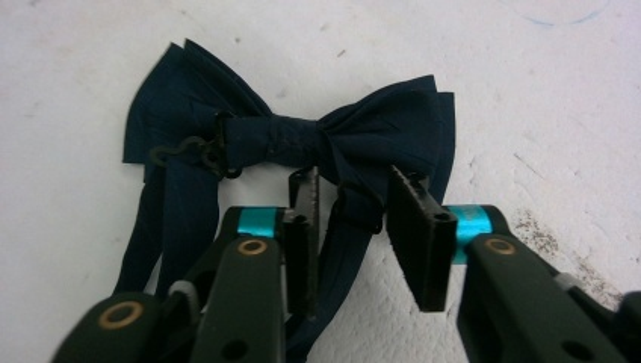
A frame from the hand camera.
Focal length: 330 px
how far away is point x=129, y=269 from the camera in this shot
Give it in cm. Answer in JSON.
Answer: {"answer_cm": 9.8}
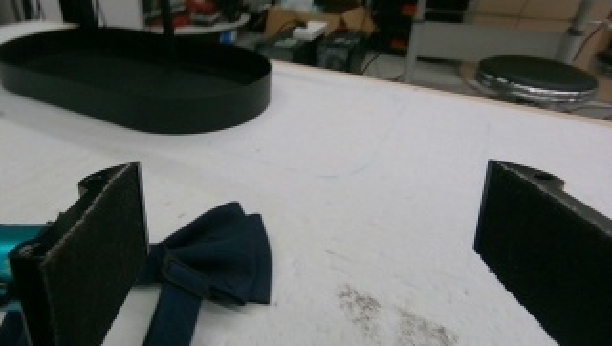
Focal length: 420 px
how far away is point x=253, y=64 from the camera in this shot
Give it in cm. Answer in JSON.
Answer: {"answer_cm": 41.0}
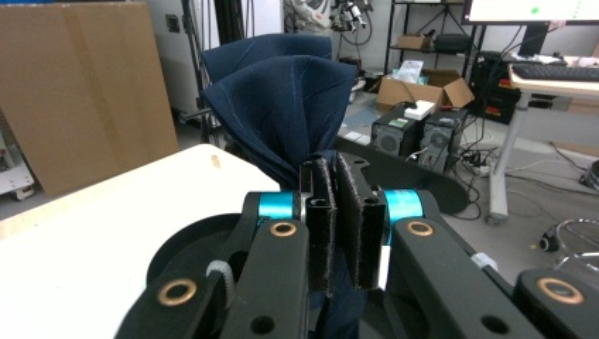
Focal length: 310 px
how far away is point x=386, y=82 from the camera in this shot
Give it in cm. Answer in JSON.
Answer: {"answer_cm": 254.8}
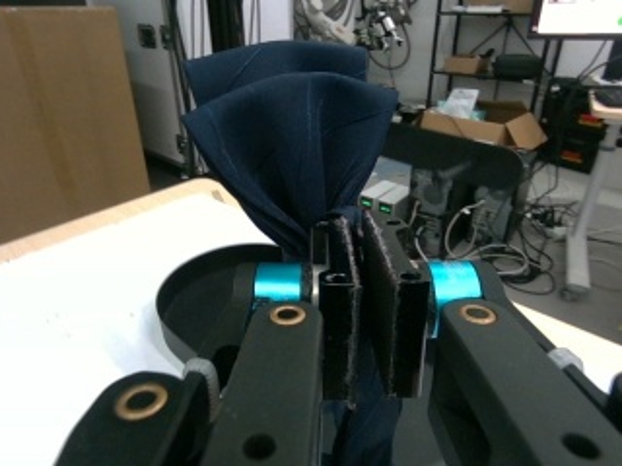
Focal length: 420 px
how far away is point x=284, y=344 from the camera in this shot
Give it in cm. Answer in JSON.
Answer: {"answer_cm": 6.3}
